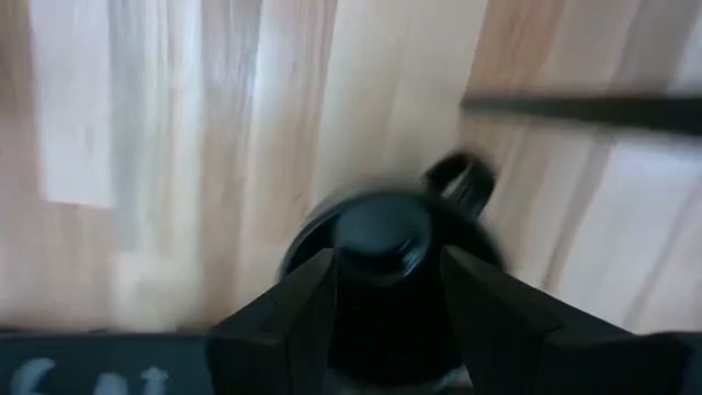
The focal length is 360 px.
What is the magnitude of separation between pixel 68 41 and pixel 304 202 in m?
0.171

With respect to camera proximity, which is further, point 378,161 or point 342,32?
point 378,161

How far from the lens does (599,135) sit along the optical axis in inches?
9.24

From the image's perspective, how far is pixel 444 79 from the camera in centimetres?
22.3

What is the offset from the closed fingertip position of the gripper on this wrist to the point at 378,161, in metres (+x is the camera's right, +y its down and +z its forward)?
(0.006, -0.045, 0.127)

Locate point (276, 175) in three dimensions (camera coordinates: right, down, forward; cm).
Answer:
(-5.1, -1.7, 23.6)

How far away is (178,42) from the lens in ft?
0.698

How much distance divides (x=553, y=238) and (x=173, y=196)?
0.875 feet

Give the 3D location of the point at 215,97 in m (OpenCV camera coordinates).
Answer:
(-0.087, -0.065, 0.222)

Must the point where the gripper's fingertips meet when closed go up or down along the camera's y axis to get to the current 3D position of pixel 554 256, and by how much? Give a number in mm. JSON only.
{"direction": "down", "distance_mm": 21}

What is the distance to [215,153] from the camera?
0.231 meters

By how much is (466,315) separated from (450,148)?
16.6cm

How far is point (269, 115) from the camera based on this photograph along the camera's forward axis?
0.741ft

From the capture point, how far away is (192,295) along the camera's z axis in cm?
25.9

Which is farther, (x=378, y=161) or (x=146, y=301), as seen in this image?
(x=146, y=301)

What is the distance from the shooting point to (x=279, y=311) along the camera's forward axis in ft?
0.217

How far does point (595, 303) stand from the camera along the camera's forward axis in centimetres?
26.9

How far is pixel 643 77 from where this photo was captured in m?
0.225

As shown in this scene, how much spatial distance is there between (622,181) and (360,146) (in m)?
0.184

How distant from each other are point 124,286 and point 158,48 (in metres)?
0.167

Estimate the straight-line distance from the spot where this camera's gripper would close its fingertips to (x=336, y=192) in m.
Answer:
0.135

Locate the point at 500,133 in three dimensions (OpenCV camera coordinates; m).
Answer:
(0.096, -0.045, 0.233)

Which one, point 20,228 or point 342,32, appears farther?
point 20,228

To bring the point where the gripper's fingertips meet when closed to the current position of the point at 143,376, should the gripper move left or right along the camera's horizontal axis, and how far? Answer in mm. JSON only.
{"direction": "left", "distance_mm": 32}
